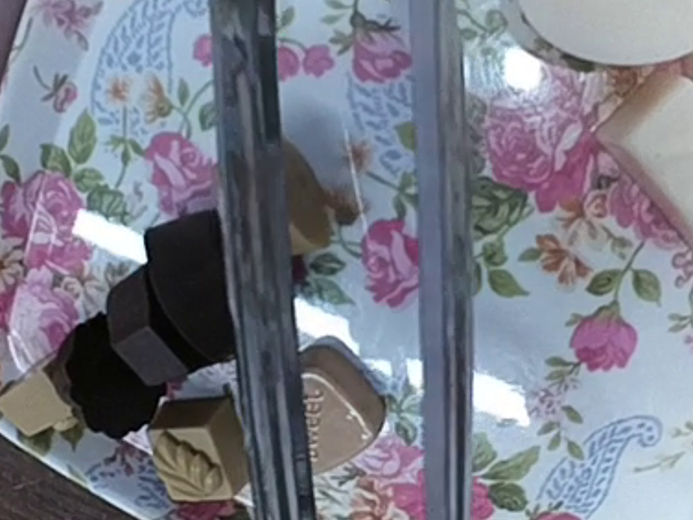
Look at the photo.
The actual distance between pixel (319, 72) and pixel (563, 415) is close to ninety-five millimetres.
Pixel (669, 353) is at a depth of one hundred thirty millimetres.
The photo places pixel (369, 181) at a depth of one hundred thirty-one millimetres.
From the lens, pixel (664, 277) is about one hundred twenty-six millimetres away.
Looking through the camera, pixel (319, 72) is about one hundred twenty-six millimetres away.
